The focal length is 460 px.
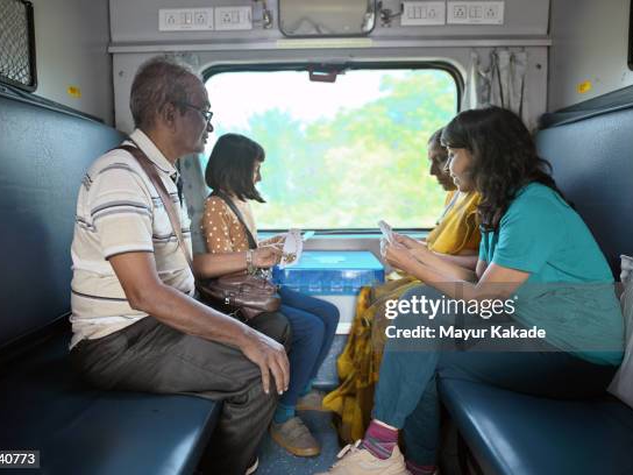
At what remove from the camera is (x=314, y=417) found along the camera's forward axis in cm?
240

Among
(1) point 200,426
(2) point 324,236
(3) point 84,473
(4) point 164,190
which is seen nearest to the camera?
(3) point 84,473

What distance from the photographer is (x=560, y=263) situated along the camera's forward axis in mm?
1550

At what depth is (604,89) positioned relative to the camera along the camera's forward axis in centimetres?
223

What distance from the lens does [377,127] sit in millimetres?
2976

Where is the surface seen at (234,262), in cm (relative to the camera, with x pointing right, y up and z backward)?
(-38, -12, -213)

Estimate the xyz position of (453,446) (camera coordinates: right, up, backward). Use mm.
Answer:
(593, -907, -1997)

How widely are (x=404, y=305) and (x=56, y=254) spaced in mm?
1442

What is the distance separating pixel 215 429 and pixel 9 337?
79 cm

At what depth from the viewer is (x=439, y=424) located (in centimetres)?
181

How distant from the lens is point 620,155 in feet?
6.12

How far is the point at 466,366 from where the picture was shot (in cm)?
164

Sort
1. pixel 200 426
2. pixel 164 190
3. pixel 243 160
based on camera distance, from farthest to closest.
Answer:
pixel 243 160 > pixel 164 190 > pixel 200 426

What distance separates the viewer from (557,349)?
1531 millimetres

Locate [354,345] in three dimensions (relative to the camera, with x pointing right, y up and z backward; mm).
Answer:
(212, -605, -2573)

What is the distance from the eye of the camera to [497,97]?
2704 mm

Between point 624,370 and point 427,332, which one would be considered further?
point 427,332

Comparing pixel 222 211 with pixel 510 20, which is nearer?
pixel 222 211

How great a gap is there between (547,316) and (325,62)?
1.95m

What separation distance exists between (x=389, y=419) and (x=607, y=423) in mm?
683

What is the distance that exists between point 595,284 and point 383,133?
1.74 metres

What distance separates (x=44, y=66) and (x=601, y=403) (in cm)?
254

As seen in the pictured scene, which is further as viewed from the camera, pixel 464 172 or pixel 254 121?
pixel 254 121
